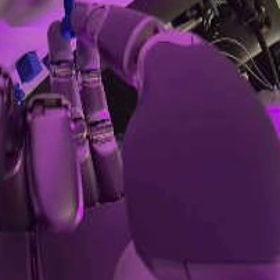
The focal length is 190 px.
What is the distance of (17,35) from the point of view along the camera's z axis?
0.113 metres

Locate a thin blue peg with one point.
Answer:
(67, 7)

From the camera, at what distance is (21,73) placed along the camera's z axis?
14.9 centimetres

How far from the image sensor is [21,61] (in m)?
0.145

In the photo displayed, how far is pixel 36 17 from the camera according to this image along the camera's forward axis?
0.108m

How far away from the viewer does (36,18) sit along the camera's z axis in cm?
10.9

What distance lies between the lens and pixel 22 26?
108 millimetres

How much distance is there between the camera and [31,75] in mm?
148

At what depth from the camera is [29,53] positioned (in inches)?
5.71
